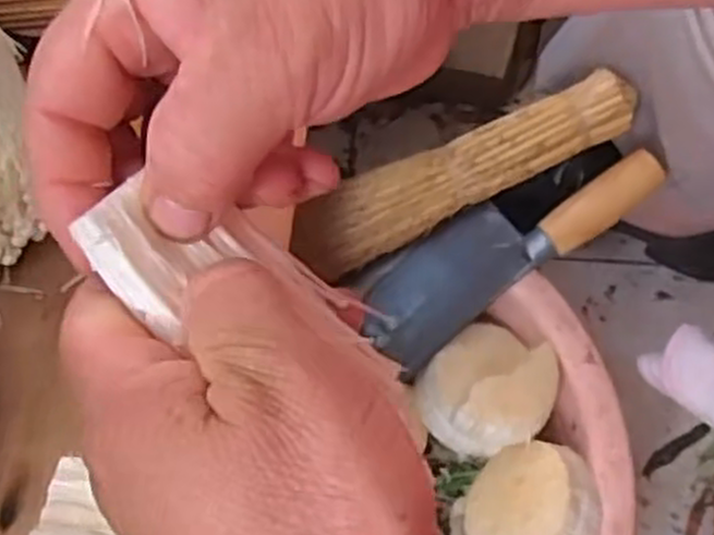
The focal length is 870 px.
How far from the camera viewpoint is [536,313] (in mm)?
548

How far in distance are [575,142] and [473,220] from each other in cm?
8.2

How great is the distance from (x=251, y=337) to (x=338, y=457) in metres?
0.033

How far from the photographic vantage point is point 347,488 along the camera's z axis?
0.175m

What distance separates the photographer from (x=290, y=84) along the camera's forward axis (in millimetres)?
190

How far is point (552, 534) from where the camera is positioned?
0.491 meters

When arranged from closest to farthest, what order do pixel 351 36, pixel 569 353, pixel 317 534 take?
pixel 317 534 → pixel 351 36 → pixel 569 353

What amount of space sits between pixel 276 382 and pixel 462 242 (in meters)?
0.392

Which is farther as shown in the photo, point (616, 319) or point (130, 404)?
point (616, 319)

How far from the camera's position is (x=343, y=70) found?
19.8cm

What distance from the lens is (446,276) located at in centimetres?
55.9

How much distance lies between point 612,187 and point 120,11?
0.398 m

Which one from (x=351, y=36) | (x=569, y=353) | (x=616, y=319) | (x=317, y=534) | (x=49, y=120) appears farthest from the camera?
(x=616, y=319)

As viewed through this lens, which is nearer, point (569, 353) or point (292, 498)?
point (292, 498)

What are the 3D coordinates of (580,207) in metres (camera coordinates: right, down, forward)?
(0.141, -0.038, 0.544)

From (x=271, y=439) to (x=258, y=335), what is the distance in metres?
0.024

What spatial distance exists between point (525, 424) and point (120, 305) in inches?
13.65

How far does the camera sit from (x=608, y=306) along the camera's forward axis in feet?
2.356

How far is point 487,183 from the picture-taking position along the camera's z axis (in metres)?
0.537

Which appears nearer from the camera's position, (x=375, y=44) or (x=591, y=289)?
(x=375, y=44)

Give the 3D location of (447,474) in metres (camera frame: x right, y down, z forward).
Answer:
(0.060, 0.137, 0.571)

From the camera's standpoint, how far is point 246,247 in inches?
9.15

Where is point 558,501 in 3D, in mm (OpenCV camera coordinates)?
(118, 137, 499)
